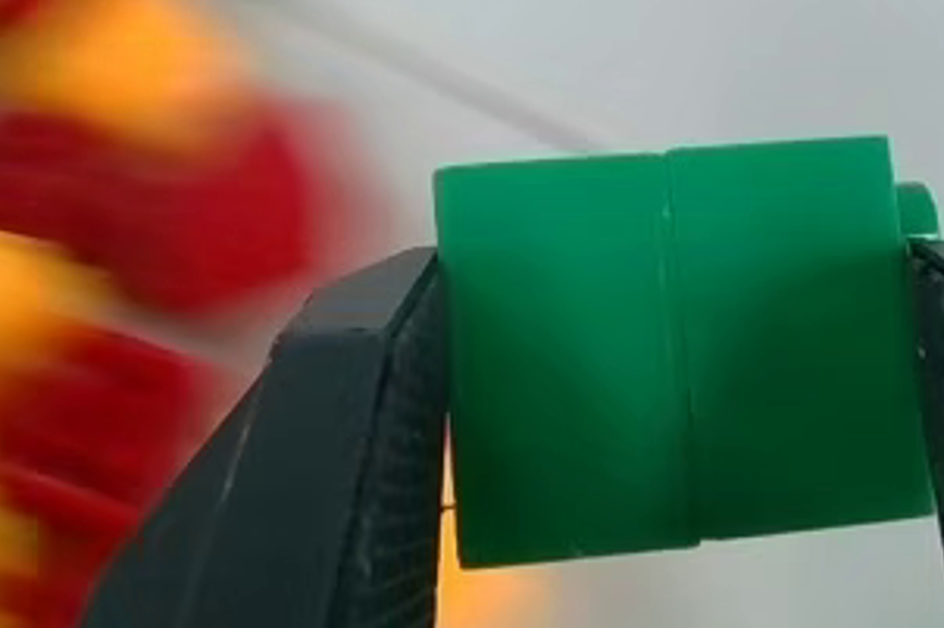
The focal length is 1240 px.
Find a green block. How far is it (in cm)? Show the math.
Position in the image: (786, 232)
Edges: (784, 145), (814, 525)
Span in pixels = √((814 − 784)² + (525 − 145)²) = 381 px
Actual span ≈ 3.0 cm
Distance from the camera = focal length × actual span ÷ span in pixels = 1240 × 3.0 ÷ 381 = 9.8 cm
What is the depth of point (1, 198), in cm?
22.0
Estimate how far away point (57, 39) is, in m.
0.241
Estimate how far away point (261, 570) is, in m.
0.061
